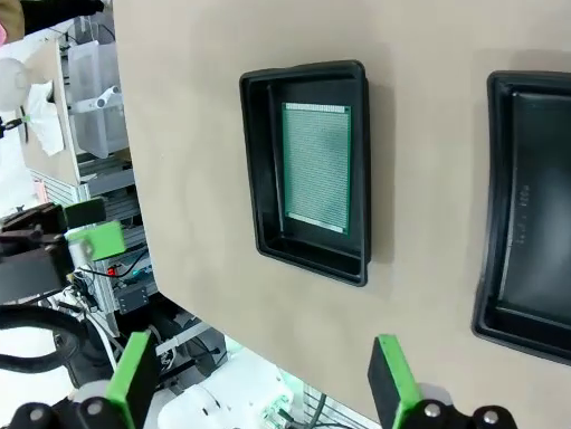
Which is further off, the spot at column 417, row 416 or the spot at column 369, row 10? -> spot at column 369, row 10
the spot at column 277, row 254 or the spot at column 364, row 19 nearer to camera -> spot at column 364, row 19
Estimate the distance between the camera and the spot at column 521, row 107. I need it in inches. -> 9.2
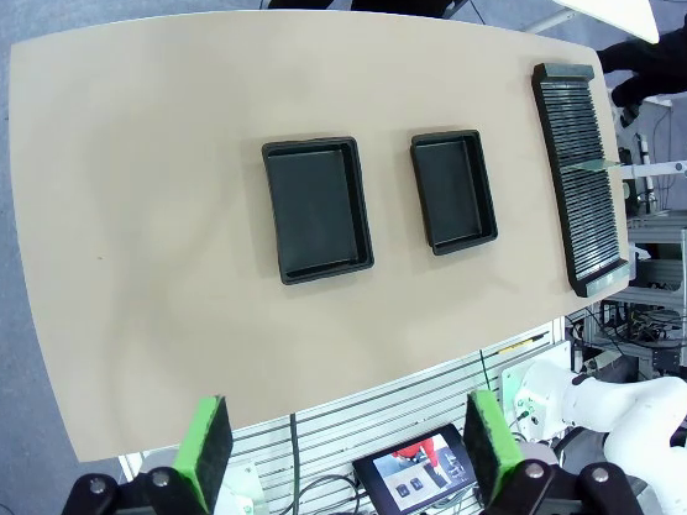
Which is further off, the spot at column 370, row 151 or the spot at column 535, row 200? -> spot at column 535, row 200
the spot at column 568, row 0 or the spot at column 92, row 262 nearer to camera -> spot at column 92, row 262
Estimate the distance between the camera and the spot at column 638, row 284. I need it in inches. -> 79.6
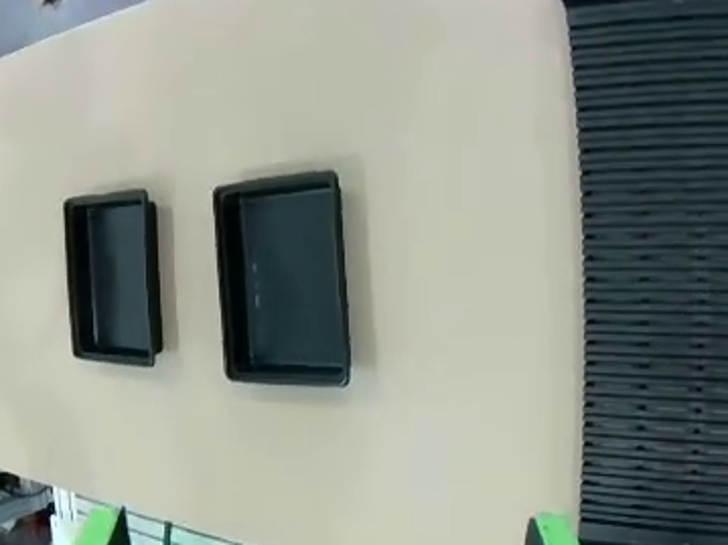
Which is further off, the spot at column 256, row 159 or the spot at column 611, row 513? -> spot at column 256, row 159
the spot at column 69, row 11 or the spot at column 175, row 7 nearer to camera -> spot at column 175, row 7
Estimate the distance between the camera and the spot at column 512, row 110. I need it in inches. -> 22.5
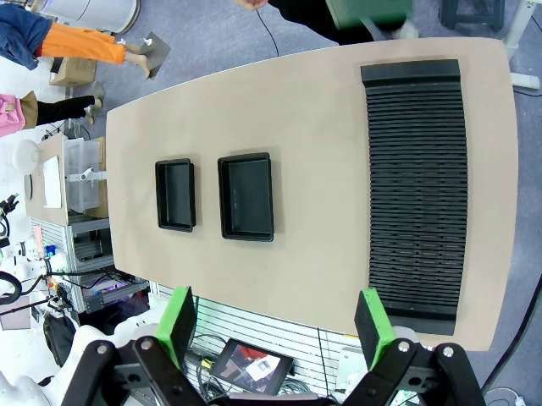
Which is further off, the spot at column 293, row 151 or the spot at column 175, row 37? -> spot at column 175, row 37
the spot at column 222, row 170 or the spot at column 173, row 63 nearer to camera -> spot at column 222, row 170
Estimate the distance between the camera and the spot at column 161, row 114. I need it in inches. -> 32.1
